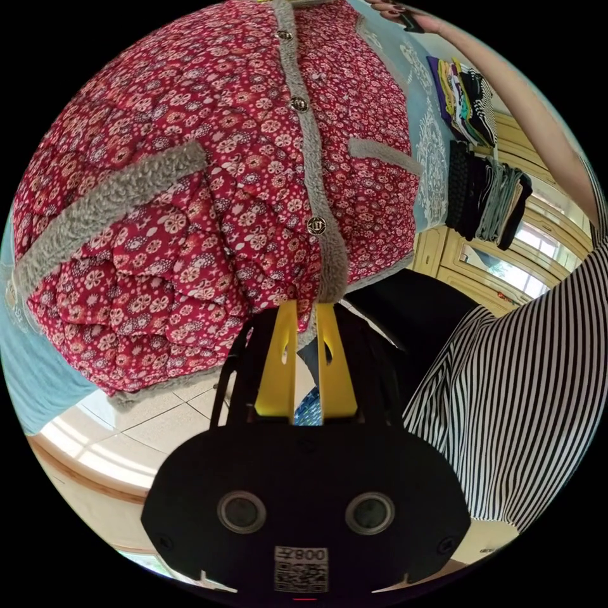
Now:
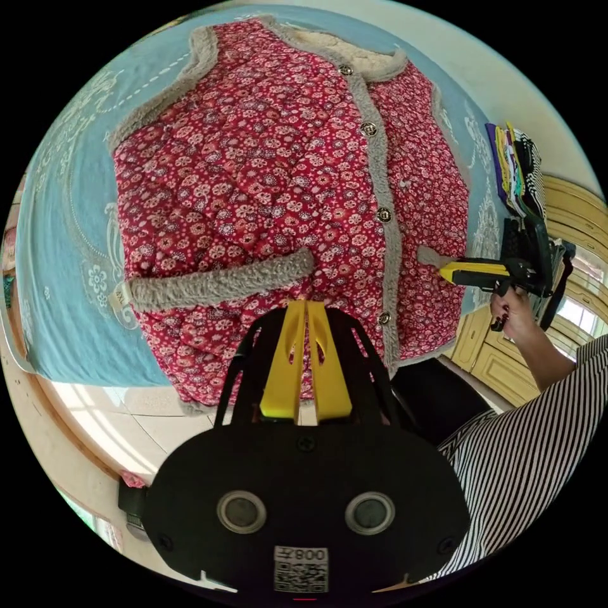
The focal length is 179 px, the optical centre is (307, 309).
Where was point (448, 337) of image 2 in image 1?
[405, 249]
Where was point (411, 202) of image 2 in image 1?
[330, 94]
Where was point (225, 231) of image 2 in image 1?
[96, 157]
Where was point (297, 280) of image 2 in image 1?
[181, 182]
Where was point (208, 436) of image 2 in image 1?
on the gripper
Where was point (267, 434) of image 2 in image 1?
on the gripper
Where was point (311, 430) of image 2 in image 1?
on the gripper
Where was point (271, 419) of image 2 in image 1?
on the gripper
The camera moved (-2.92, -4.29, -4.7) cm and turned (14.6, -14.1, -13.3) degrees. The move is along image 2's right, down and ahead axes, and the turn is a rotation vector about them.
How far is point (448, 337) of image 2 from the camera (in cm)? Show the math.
Match in image 1: (405, 249)
Lens distortion: too large to triangulate
Estimated depth ≈ 26.1 cm
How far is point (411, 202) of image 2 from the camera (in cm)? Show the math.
Match in image 1: (330, 94)
Lens distortion: too large to triangulate
Estimated depth ≈ 18.3 cm
